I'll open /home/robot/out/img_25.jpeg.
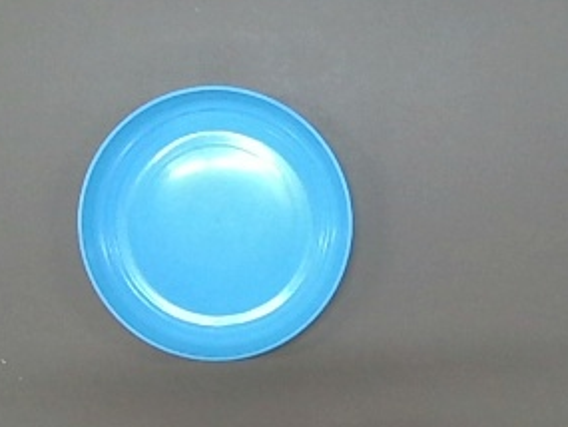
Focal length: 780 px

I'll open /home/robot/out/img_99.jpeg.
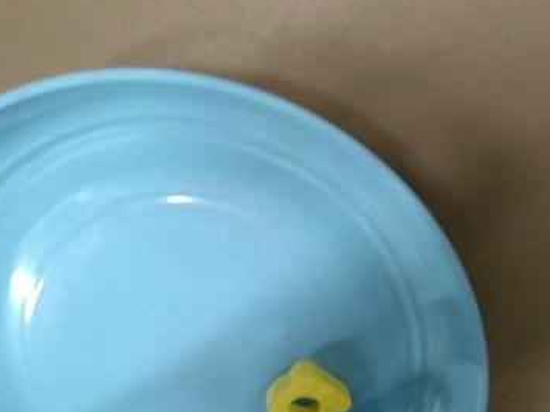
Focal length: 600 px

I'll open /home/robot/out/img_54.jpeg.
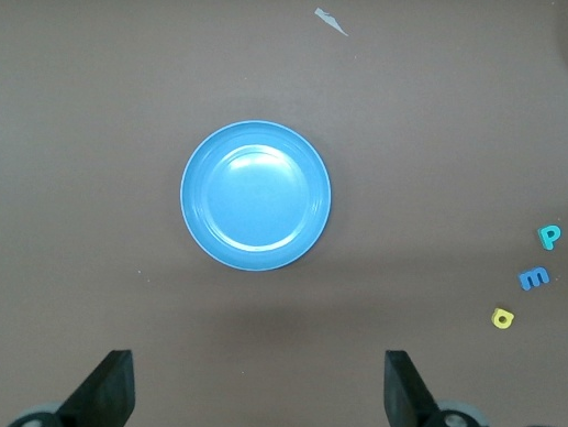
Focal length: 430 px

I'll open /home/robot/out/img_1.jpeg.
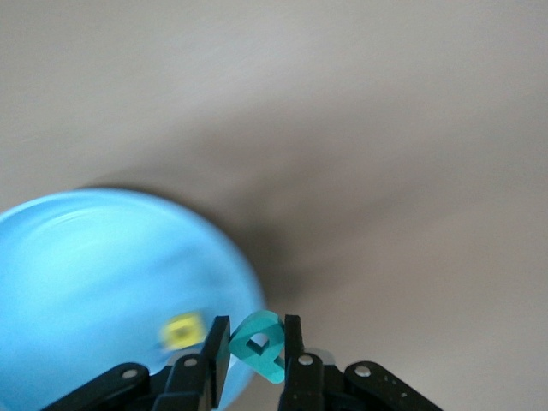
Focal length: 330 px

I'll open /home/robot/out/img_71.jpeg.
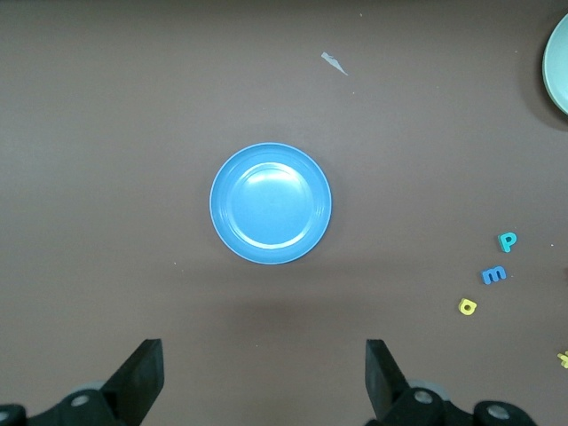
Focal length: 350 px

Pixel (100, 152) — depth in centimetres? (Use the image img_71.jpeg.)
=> Roughly 58.4 centimeters from the viewpoint.
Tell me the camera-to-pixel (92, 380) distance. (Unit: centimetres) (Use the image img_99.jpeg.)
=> Roughly 21.2 centimeters from the viewpoint.
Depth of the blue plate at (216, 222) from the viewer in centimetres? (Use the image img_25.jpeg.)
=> Approximately 57.3 centimeters.
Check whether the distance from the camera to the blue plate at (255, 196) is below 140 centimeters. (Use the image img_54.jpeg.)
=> Yes.
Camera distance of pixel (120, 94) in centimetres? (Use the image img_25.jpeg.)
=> Looks like 57.7 centimeters.
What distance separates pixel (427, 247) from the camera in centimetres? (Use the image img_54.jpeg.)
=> Depth: 58.2 centimeters.
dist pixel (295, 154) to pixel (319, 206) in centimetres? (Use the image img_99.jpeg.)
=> Close to 1.8 centimeters.
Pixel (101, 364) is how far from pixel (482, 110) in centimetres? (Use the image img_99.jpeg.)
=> Somewhere around 15.1 centimeters.
